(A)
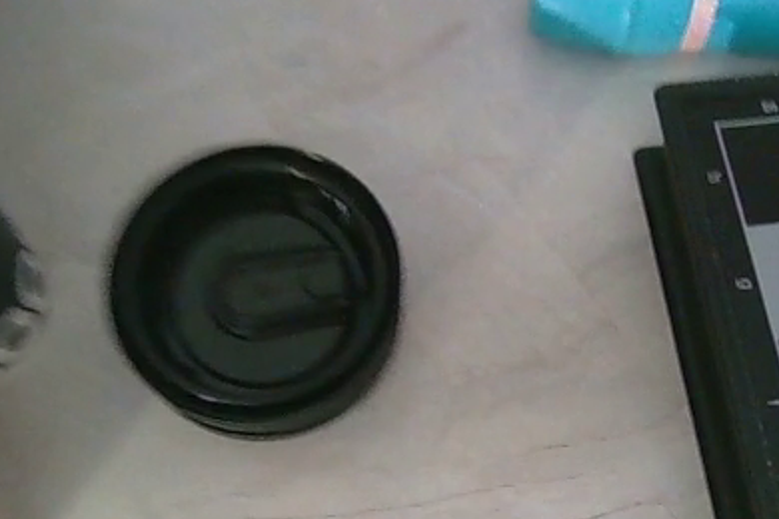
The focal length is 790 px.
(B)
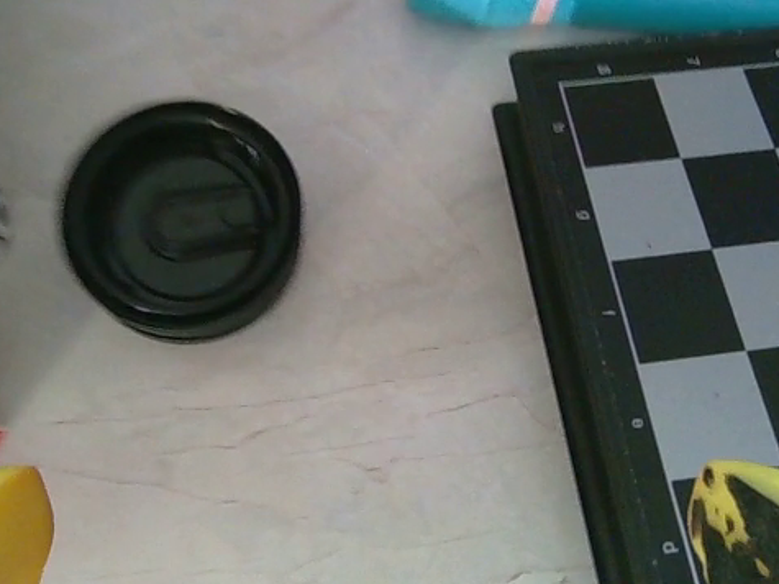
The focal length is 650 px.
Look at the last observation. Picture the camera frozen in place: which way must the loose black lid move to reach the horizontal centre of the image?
right
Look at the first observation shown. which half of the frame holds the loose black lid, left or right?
left
